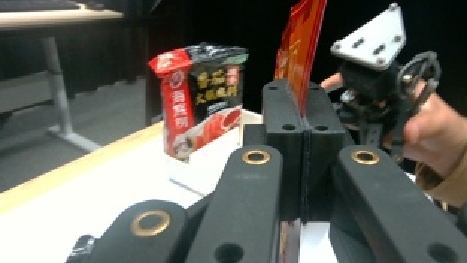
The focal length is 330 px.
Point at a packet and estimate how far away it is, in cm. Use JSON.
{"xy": [199, 70], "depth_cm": 47.0}
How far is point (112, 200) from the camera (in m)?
0.461
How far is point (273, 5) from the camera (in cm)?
127.9
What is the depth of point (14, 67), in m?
1.869
